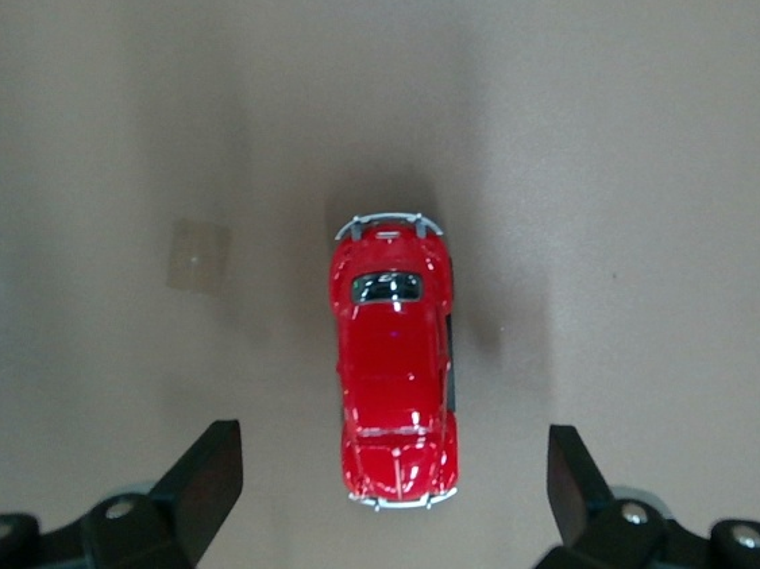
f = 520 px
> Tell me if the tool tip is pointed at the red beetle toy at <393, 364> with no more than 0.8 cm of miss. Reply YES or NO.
NO
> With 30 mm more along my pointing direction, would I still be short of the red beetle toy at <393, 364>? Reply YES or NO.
NO
